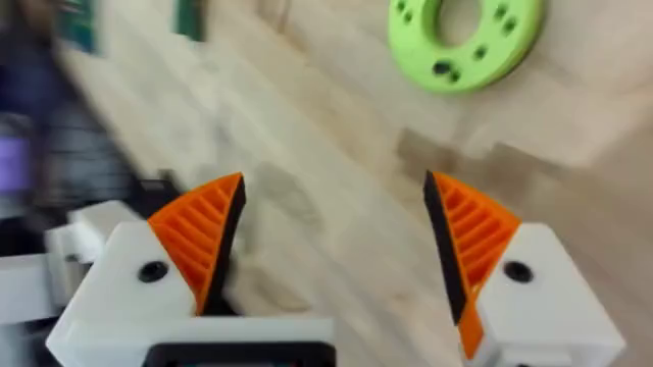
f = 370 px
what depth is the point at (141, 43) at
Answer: Approx. 0.542 m
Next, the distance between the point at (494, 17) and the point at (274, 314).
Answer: Approx. 0.397 m
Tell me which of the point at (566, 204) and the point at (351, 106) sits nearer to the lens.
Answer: The point at (566, 204)
